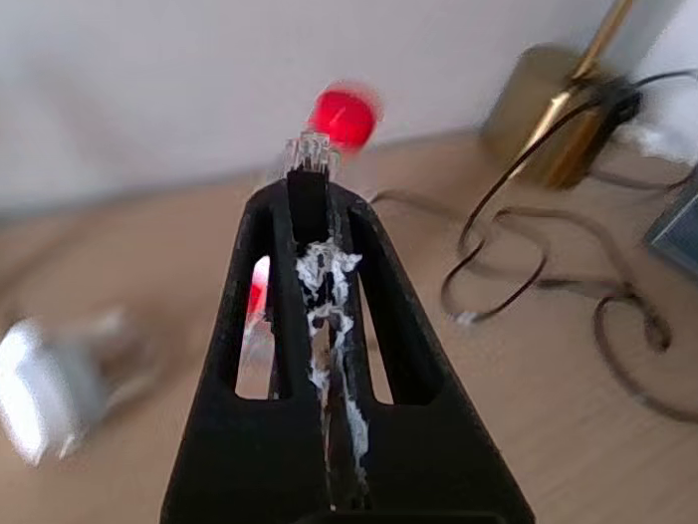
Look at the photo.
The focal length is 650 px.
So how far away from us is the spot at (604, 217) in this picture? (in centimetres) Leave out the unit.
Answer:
74.0
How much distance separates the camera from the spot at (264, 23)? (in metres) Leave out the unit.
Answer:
0.506
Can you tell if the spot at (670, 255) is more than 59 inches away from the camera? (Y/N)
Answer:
N
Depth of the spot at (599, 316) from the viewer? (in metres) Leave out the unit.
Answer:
0.625
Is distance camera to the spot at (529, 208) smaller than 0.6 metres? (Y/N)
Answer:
N
